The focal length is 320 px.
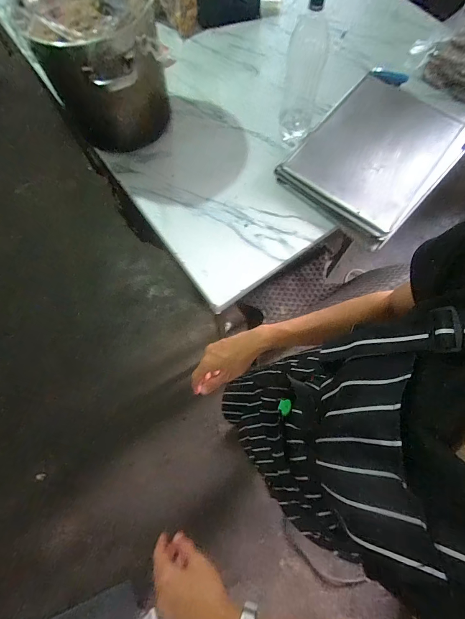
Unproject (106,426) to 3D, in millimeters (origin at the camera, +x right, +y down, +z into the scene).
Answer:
(-505, 467, 1312)

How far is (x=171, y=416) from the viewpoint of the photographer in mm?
1335

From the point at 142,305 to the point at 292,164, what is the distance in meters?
0.936

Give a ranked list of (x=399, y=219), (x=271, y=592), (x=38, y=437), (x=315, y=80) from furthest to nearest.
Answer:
(x=38, y=437) > (x=271, y=592) > (x=315, y=80) > (x=399, y=219)

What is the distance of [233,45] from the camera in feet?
3.330

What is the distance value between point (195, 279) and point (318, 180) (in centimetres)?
41.2

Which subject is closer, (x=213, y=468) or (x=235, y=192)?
(x=235, y=192)

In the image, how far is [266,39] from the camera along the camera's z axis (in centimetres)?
103.4

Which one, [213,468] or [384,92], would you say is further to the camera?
[213,468]

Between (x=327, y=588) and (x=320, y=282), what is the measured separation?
1045 mm

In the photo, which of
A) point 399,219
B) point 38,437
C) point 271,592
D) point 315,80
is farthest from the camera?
point 38,437

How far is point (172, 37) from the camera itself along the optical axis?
3.278ft

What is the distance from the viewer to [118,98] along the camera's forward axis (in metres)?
0.751

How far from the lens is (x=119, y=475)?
1.284 m

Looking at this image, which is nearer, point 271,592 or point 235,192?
point 235,192

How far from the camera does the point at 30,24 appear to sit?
1.941ft

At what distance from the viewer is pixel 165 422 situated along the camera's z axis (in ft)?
4.366

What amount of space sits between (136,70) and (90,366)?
43.07 inches

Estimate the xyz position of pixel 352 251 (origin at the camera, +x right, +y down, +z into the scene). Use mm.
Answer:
(569, -278, 1507)

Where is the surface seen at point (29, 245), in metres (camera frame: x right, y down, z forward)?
(-0.932, -0.294, 1.454)

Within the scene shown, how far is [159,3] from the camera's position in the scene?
0.970m

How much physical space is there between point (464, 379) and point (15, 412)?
4.896ft

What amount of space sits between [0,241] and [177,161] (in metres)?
1.058
